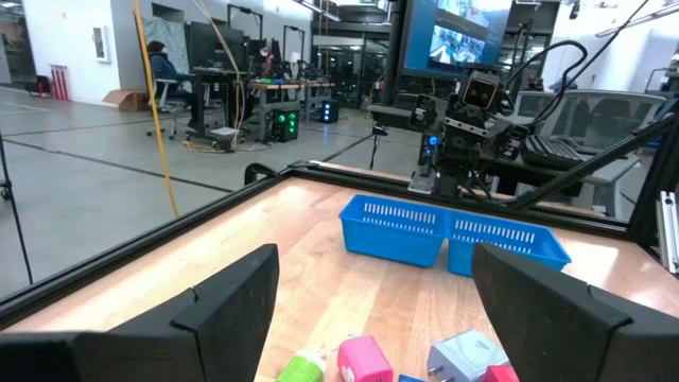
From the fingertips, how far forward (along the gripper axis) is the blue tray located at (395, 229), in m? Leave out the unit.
0.323

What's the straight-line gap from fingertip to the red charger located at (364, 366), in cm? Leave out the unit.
19.6

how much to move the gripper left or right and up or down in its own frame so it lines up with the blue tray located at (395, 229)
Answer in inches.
right by 2.3, then down by 5.8

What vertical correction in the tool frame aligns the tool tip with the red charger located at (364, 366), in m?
down by 0.162

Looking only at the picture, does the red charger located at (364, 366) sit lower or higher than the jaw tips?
lower

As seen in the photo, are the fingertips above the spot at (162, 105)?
no

